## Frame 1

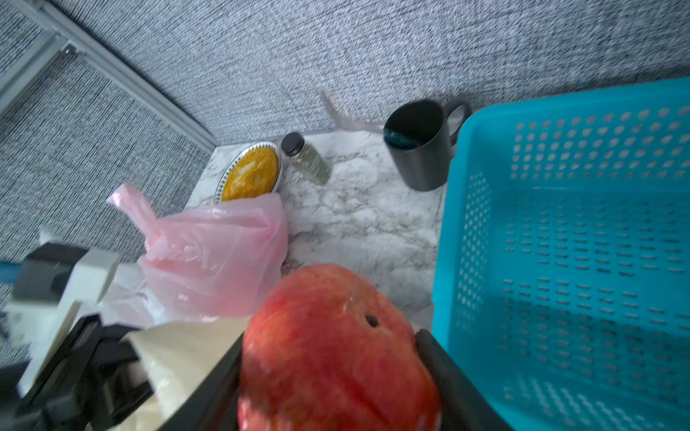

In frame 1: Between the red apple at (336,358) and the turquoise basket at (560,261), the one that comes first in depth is the red apple.
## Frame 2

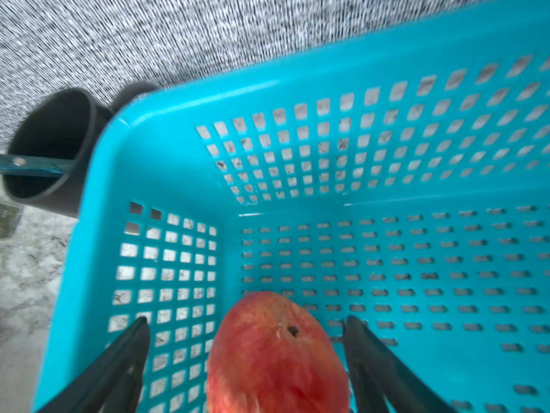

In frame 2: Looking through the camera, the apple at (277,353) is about 100 mm away.
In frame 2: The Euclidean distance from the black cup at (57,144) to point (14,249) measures 192 mm.
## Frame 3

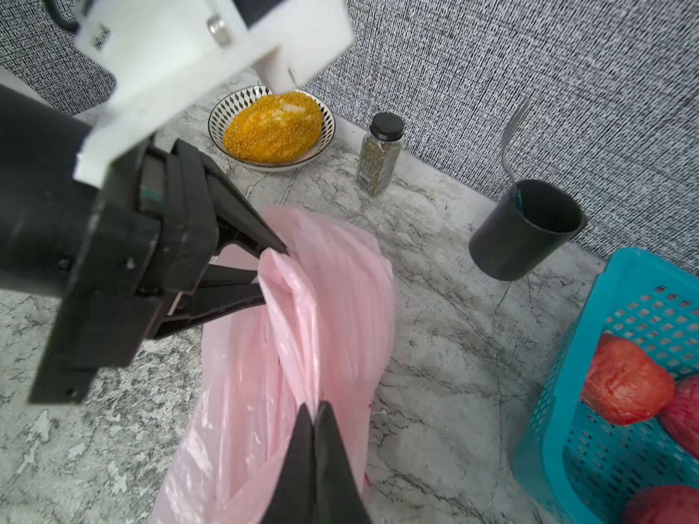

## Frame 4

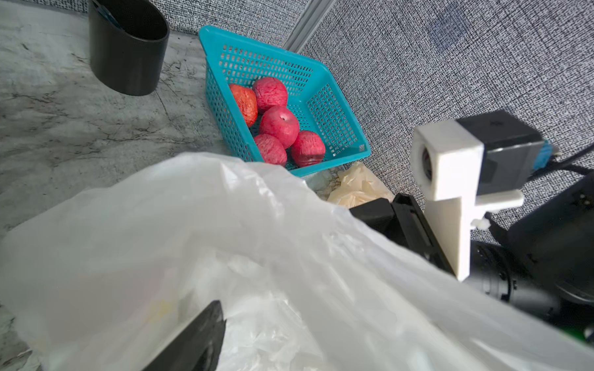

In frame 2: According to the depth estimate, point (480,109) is 120 mm from the camera.
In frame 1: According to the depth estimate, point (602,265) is 240 mm from the camera.
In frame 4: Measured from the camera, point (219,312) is 88 mm away.
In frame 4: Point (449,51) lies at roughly 475 mm from the camera.
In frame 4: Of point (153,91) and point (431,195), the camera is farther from point (153,91).
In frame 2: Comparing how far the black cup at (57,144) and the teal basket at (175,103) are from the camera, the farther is the black cup.
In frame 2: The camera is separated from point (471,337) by 153 mm.
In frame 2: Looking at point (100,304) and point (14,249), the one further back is point (14,249).
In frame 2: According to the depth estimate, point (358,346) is 89 mm from the camera.
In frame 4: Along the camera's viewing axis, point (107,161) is 287 mm out.
